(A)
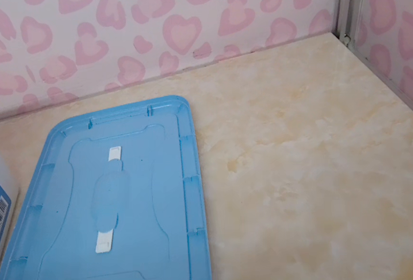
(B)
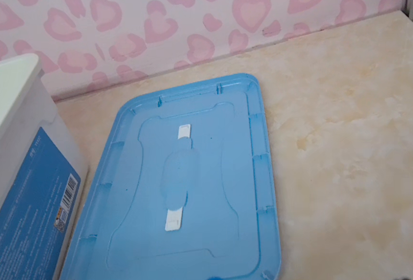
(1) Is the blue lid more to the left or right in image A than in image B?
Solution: left
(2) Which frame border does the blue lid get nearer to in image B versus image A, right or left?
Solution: right
